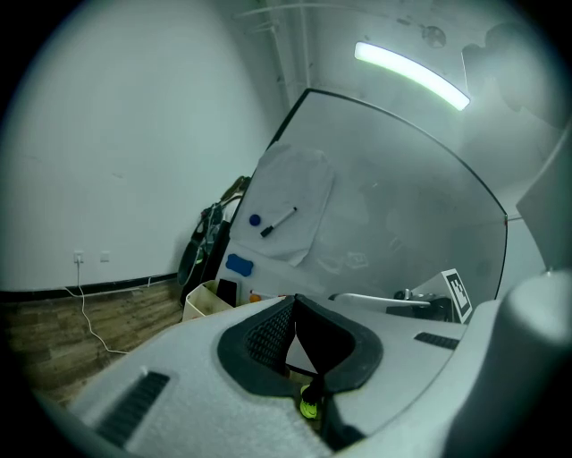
how far the point at [256, 145] from the dark slab at [225, 292]
No need to be exact. Reply in plain English.
Answer: The point at [256, 145] and the dark slab at [225, 292] sit about 219 centimeters from each other.
Is the point at [390, 125] at less than 20 centimeters from the camera? Answer yes or no.
Answer: no
I want the one farther from the camera, the dark slab at [225, 292] or the point at [256, 145]. Reply in plain English.
Answer: Of the pair the dark slab at [225, 292] and the point at [256, 145], the one farther out is the point at [256, 145].
how far past the point at [290, 302] is the point at [204, 200], depth-wise
No need to be exact. Reply in plain English.
Answer: Along the optical axis, the point at [204, 200] lies beyond the point at [290, 302] by 138 centimeters.
Give the depth of the point at [198, 177] relative to the camera. No need to be exact. Reply in plain English.
Answer: Measured from the camera, the point at [198, 177] is 129 centimeters away.
Estimate how far from the lens the point at [367, 304] is. No need to be exact. Reply in plain English.
Answer: From where the picture was taken, the point at [367, 304] is about 10 centimeters away.
Could you estimate how far the point at [207, 136] is from the camera? No need to be exact. Reply in plain English.
Answer: From the lens, the point at [207, 136] is about 117 centimeters away.
